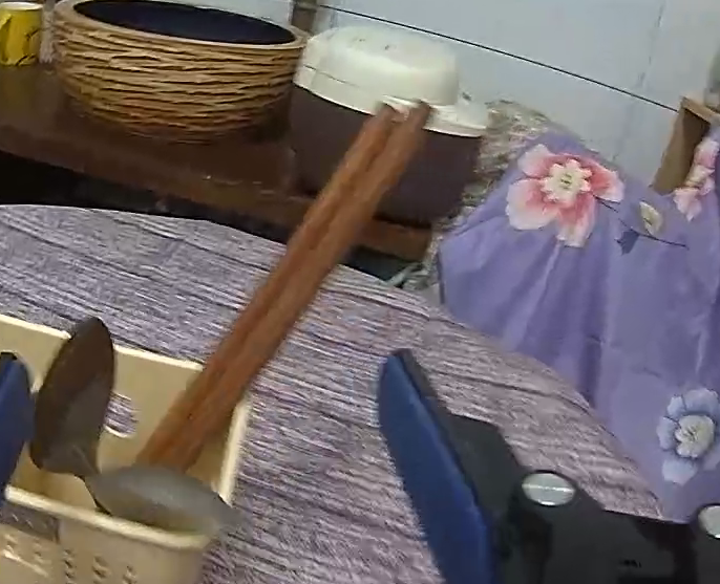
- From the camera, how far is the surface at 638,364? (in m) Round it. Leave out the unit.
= 0.76
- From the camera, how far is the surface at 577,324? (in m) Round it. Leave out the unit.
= 0.73
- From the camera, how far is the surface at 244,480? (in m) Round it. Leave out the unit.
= 0.36
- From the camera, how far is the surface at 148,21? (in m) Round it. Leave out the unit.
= 0.96
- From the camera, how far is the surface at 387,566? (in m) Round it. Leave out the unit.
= 0.34
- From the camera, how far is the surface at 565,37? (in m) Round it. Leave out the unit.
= 1.07
